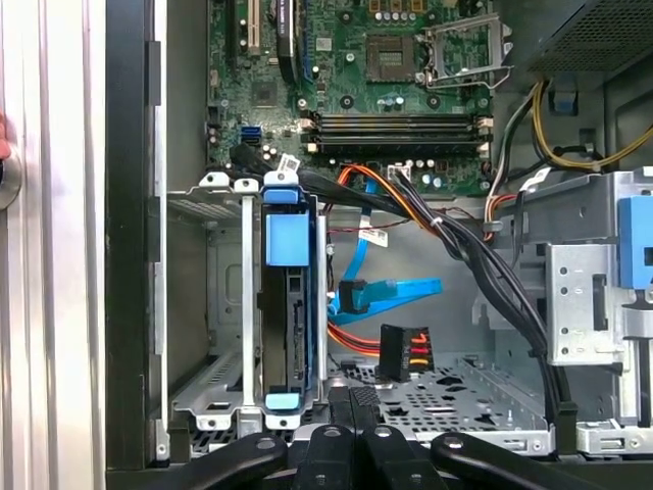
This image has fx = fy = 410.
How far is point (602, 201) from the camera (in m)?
0.212
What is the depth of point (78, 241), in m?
0.364
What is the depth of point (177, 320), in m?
0.268
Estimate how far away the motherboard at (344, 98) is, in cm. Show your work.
Actual size ≈ 24.4 cm
Edge pixels: (208, 98), (491, 98)
Apparent size = 491 - 208 = 283 px
Depth = focal length · actual size / apparent size = 410 · 24.4 / 283 = 35.3 cm
